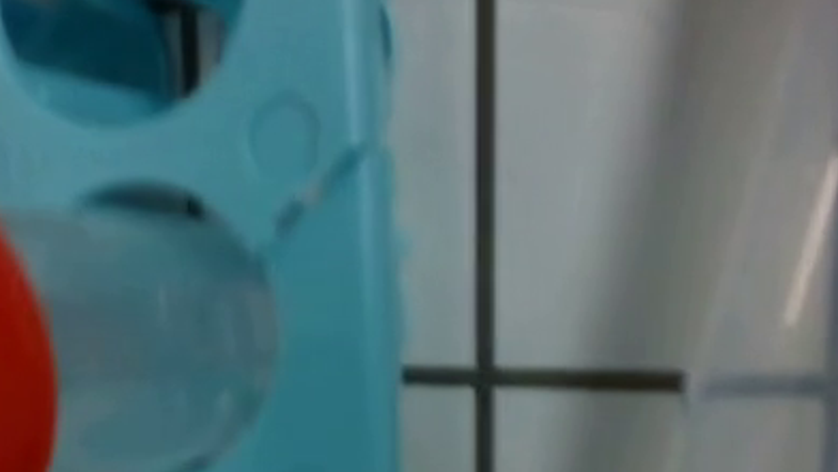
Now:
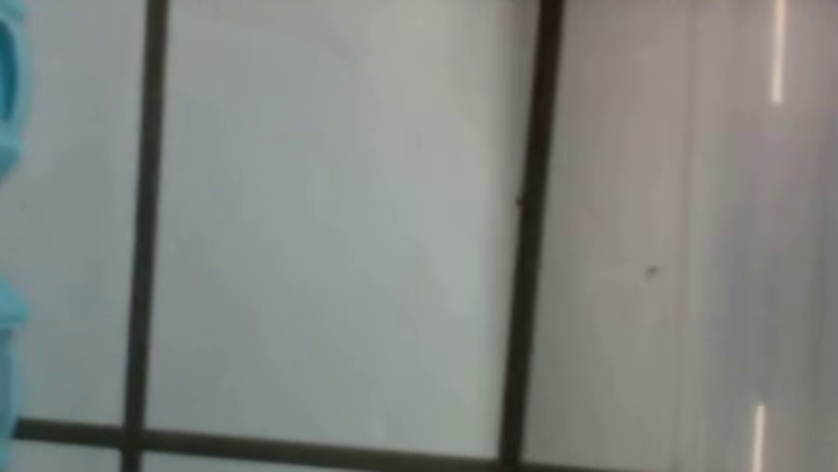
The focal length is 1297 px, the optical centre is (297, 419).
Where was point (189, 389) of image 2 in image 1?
[532, 329]
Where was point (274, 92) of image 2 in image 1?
[595, 61]
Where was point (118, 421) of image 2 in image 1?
[472, 363]
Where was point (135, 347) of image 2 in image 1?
[482, 296]
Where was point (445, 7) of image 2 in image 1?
out of view
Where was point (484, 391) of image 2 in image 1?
[809, 309]
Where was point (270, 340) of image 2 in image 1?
[603, 280]
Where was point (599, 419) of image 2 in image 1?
out of view
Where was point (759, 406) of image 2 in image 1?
out of view
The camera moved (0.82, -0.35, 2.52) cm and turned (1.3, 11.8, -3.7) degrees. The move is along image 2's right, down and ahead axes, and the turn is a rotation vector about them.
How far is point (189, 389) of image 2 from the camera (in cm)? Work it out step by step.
In image 1: (532, 329)
Lens distortion: small
Corrected for the turn = (532, 329) rotated by (-1.3, -11.8, 3.7) degrees = (267, 366)
Disparity in x = 267 - 189 = 78 px
Pixels from centre = 267 - 297 = -30 px
Depth = (focal length · move right - pixels from centre · move ahead) / disparity = (1297 · 0.82 - (-30) · 2.52) / 78 = (1063.54 - (-75.6)) / 78 = 1139.14 / 78 = 14.6 cm
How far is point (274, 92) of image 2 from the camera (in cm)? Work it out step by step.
In image 1: (595, 61)
Lens distortion: small
Corrected for the turn = (595, 61) rotated by (-1.3, -11.8, 3.7) degrees = (343, 112)
Disparity in x = 343 - 274 = 69 px
Pixels from centre = 343 - 297 = 46 px
Depth = (focal length · move right - pixels from centre · move ahead) / disparity = (1297 · 0.82 - 46 · 2.52) / 69 = (1063.54 - 115.92) / 69 = 947.62 / 69 = 13.7 cm
